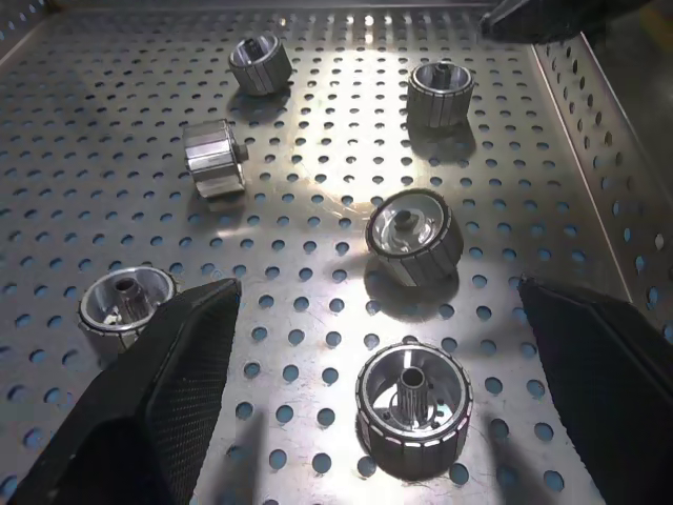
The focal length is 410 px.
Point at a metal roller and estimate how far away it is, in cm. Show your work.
Pixel: (440, 86)
Edges: (434, 128), (444, 62)
Span in the image = √((444 - 434)² + (128 - 62)²) = 67 px
Physical span ≈ 3.7 cm
Distance from the camera = focal length · physical span / span in the image = 410 · 3.7 / 67 = 22.6 cm
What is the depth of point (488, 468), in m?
0.14
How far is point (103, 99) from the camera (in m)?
0.28
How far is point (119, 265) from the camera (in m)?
0.20
